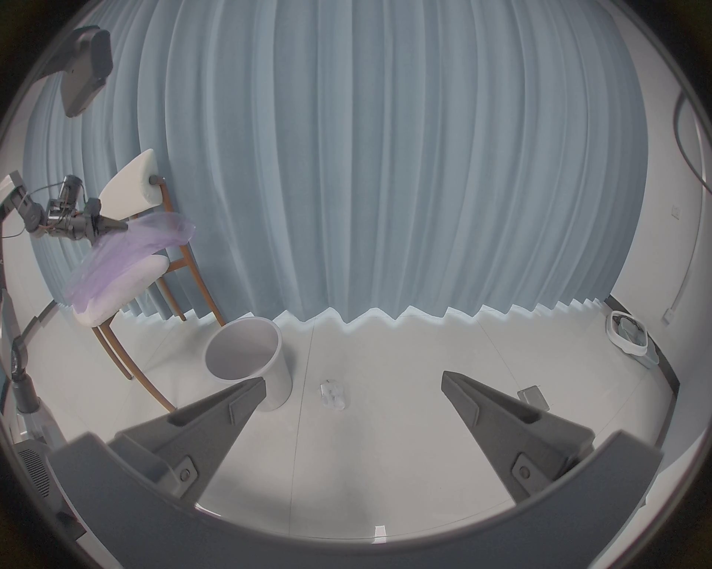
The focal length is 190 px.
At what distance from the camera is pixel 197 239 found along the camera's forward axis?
0.576 metres

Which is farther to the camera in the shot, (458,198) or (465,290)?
(465,290)

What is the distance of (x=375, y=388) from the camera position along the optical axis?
566mm

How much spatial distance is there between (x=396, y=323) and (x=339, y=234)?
0.444m

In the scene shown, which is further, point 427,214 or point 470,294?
point 470,294

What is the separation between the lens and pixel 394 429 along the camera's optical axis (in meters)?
0.451

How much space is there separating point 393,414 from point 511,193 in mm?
817

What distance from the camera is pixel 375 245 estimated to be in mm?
680

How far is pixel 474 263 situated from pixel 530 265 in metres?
0.301

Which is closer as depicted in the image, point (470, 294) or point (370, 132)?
point (370, 132)

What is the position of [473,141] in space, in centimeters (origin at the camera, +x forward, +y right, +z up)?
(43.7, 35.6, 43.2)

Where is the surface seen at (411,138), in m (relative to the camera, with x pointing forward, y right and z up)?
(0.459, 0.160, 0.421)

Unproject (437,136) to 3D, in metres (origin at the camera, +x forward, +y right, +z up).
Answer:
(0.445, 0.239, 0.431)

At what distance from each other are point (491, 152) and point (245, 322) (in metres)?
0.943

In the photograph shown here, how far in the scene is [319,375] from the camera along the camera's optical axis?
618mm

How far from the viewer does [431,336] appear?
73.1 centimetres

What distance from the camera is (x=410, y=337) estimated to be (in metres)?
0.739

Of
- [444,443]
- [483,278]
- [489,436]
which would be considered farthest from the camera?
[483,278]

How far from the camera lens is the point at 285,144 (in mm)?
445

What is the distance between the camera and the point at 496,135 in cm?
41.1

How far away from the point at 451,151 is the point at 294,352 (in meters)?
0.881

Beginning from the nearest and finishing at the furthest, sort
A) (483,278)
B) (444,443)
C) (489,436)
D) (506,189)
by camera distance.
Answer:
(489,436)
(444,443)
(506,189)
(483,278)

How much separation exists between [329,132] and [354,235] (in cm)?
32.7
